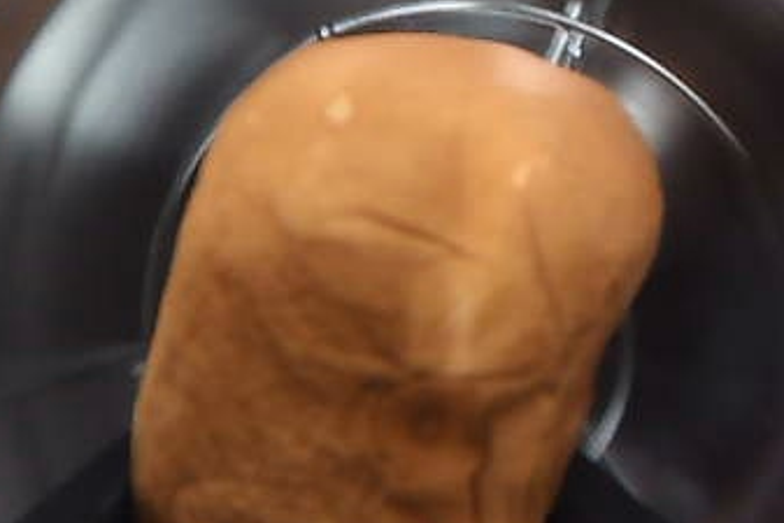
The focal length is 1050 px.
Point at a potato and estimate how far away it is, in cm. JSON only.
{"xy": [389, 382], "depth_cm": 8.8}
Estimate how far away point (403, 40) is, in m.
0.100
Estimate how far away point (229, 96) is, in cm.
14.6
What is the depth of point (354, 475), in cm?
9.1
